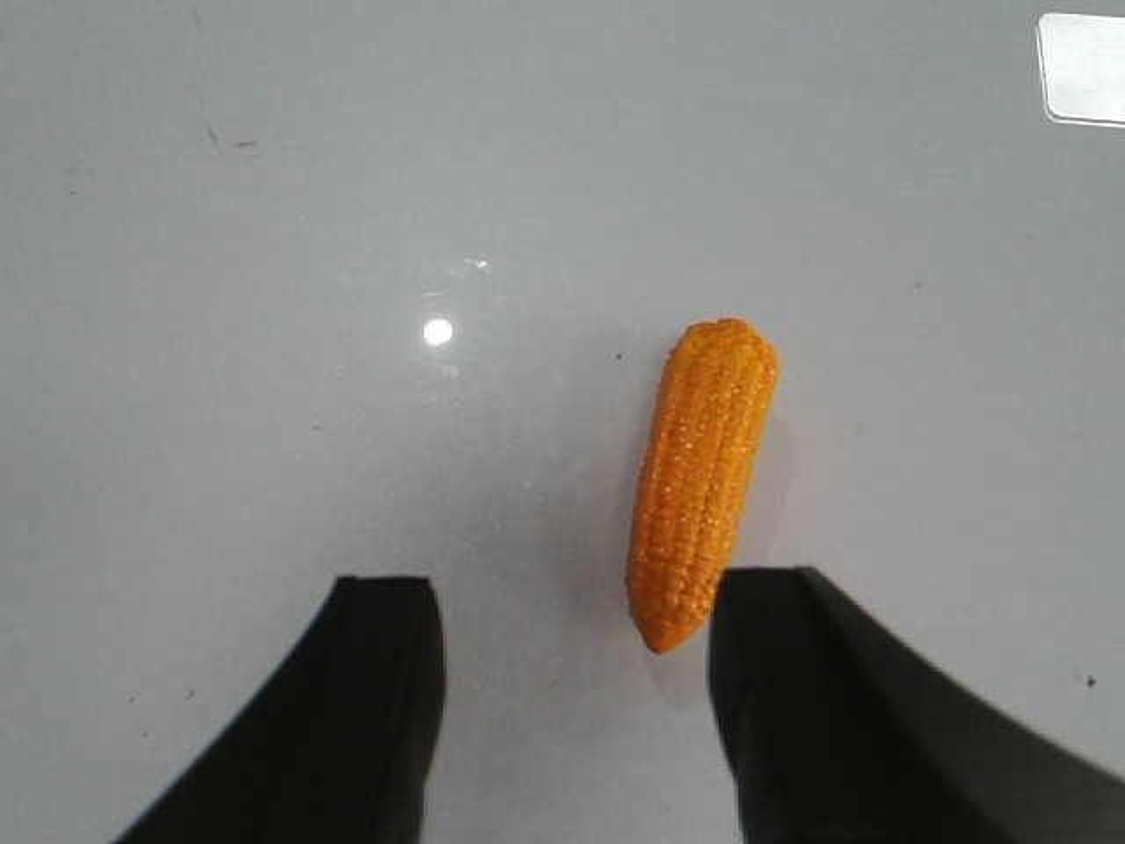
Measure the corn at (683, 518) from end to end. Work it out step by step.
True size ≈ 13.5 cm
Edge pixels: (650, 648), (734, 319)
Apparent size = √((734 − 650)² + (648 − 319)²) = 340 px
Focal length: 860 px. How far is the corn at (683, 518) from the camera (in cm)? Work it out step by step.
Depth = focal length × true size ÷ apparent size = 860 × 13.5 ÷ 340 = 34.1 cm
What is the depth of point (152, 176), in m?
0.458
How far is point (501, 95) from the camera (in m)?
0.470
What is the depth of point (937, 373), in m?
0.384
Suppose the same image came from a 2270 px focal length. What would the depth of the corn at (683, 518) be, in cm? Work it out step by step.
Depth = focal length × true size ÷ apparent size = 2270 × 13.5 ÷ 340 = 90.1 cm
